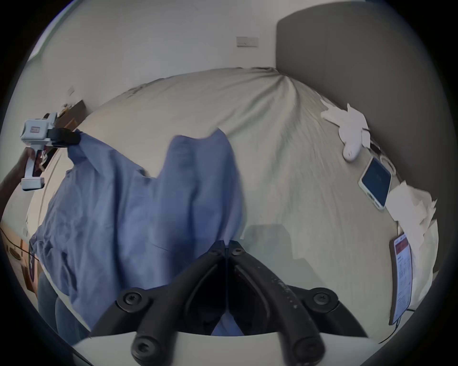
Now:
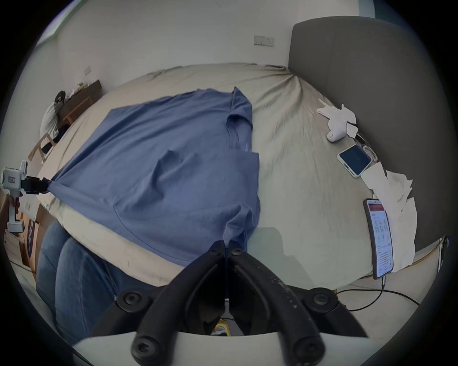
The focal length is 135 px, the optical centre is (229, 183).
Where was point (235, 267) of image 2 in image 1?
on the gripper
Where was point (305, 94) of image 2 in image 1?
[302, 95]
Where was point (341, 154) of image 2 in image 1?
[363, 179]
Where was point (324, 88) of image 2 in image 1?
[321, 87]
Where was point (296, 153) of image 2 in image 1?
[310, 193]
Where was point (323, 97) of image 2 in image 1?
[322, 97]
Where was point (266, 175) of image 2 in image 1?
[267, 247]
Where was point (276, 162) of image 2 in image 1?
[282, 219]
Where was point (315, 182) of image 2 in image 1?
[337, 239]
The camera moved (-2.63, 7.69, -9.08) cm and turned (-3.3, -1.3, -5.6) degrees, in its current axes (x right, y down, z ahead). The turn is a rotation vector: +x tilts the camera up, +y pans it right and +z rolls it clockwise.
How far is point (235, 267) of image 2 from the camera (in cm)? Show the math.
Match in image 1: it moves with the camera, so can't triangulate
Estimated depth ≈ 7.3 cm
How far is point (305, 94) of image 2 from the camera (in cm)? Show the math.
Match in image 1: (302, 95)
Lens distortion: too large to triangulate
Estimated depth ≈ 46.3 cm
